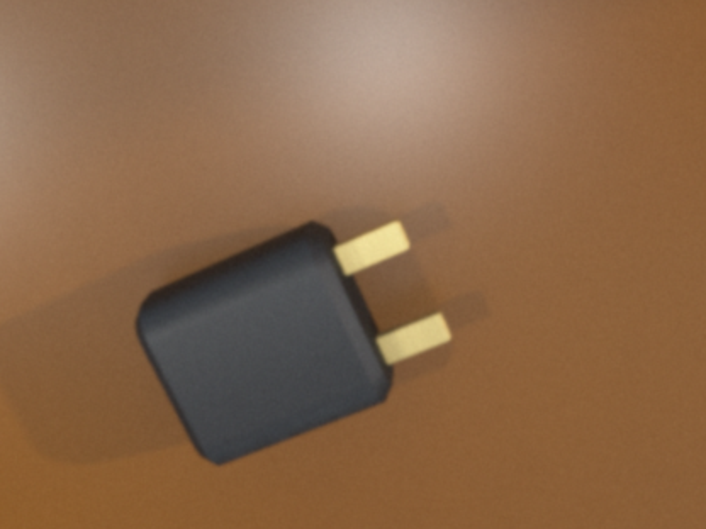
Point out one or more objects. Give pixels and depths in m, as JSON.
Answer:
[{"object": "charger", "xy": [277, 339], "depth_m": 0.226}]

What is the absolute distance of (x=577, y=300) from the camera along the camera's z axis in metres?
0.25

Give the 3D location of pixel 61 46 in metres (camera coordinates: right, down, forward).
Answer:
(-0.065, -0.048, 0.238)

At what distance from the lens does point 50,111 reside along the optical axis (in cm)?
24.2

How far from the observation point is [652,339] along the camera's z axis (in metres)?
0.25

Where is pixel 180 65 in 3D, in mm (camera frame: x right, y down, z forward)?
(-38, -44, 238)

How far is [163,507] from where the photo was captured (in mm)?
266

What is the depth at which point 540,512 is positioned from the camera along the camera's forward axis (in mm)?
260

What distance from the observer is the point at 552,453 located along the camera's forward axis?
0.841 ft

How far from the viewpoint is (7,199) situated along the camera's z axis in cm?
24.8

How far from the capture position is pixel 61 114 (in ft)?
0.79
